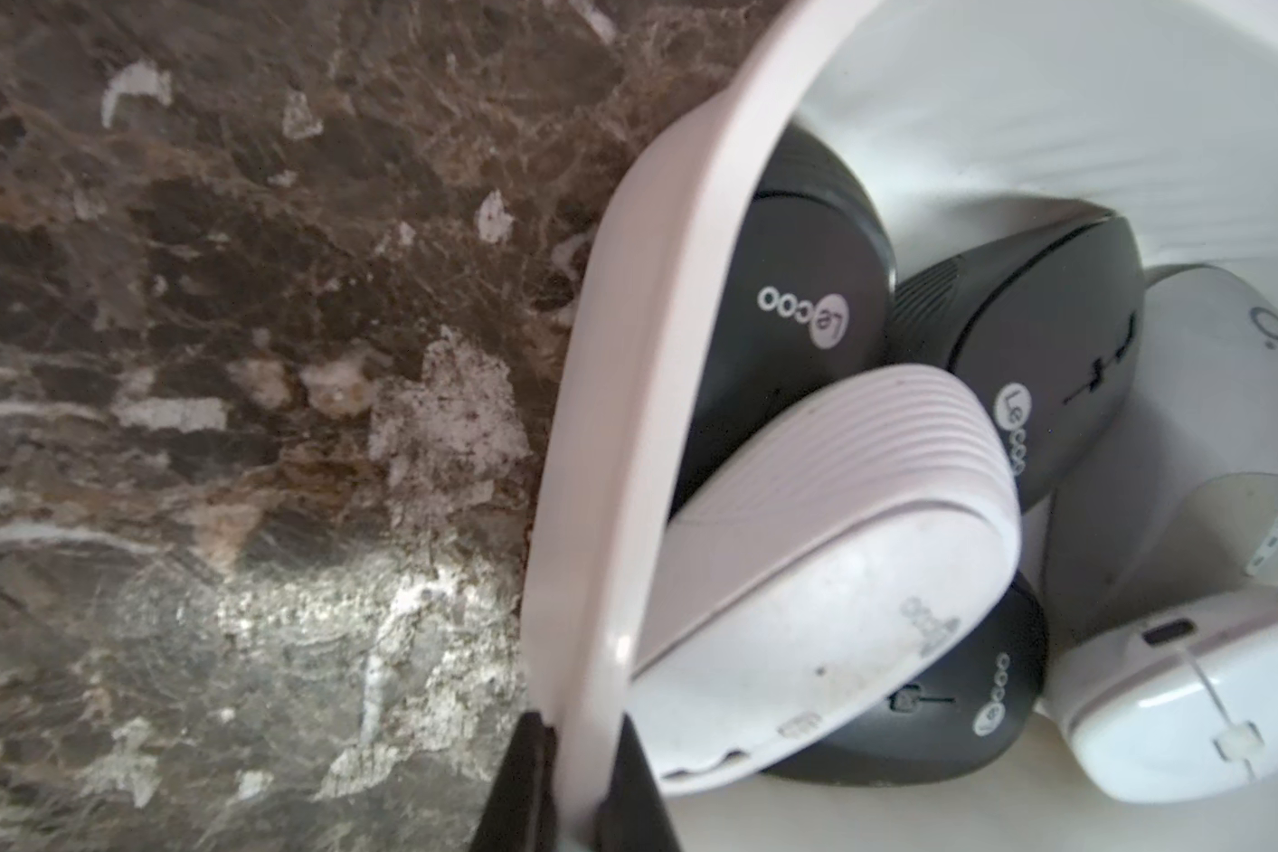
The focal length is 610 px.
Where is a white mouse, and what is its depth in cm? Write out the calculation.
Position in the image: (1206, 692)
Endpoints: (1179, 607), (1239, 786)
Span in pixels = sqrt((1239 - 1179)^2 + (786 - 607)^2) = 189 px
Real span ≈ 4.0 cm
Depth = focal length * real span / span in pixels = 610 * 4.0 / 189 = 12.9 cm
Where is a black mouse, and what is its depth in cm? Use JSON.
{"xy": [1025, 312], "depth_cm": 12.4}
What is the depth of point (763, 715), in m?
0.11
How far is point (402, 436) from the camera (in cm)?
12.3
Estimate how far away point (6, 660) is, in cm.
11.0
